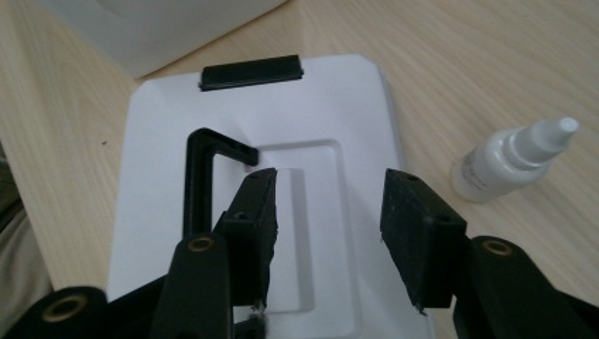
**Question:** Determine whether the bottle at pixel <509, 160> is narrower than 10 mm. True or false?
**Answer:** False.

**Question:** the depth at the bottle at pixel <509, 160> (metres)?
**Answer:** The camera is 0.147 m from the bottle at pixel <509, 160>.

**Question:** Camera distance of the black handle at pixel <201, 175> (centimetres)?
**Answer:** Approximately 14.5 cm.

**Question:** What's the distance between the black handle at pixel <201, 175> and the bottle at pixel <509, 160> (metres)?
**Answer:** My estimate is 0.148 m.

